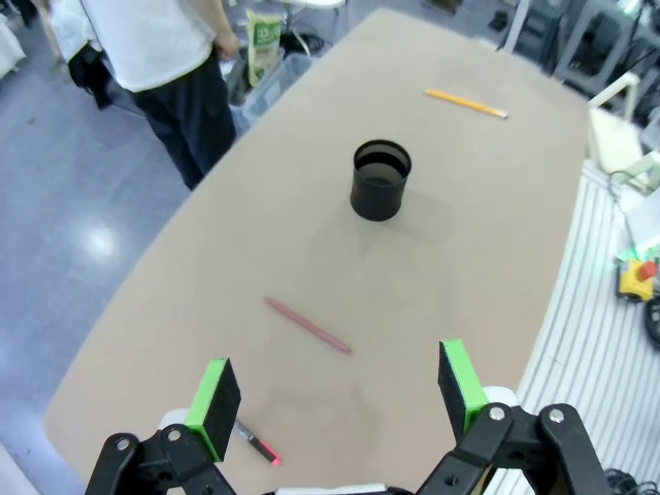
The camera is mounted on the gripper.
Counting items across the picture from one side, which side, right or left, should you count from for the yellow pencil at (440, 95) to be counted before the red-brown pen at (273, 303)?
right
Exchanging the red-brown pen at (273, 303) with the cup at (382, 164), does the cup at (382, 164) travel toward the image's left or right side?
left
